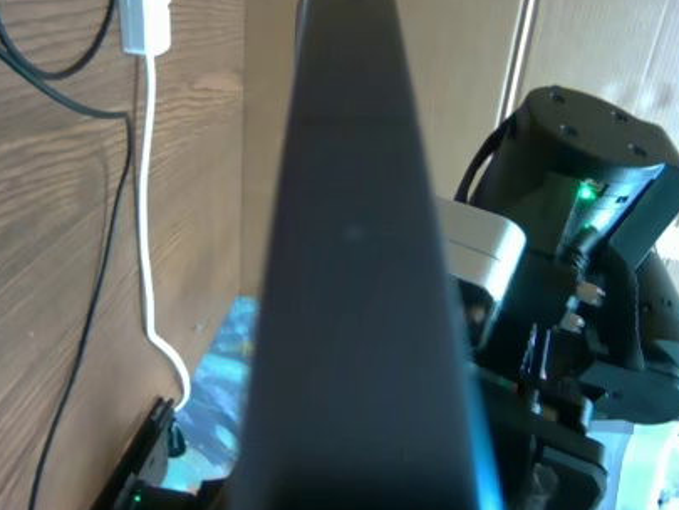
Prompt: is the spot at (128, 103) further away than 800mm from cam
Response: no

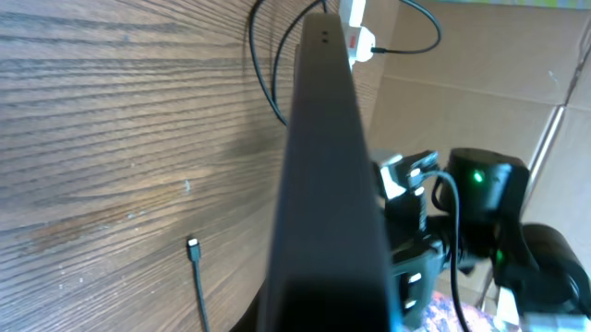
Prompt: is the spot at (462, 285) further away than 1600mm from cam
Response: no

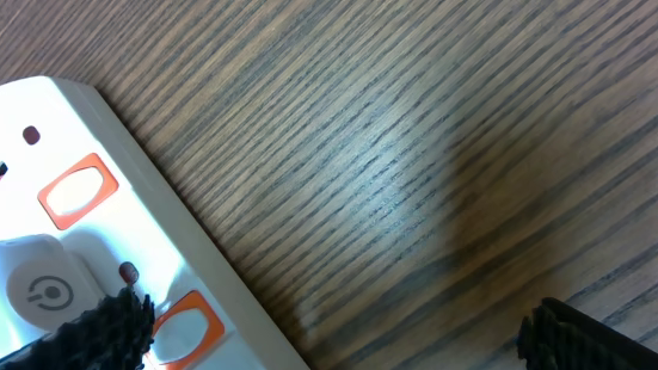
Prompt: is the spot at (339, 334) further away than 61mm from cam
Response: yes

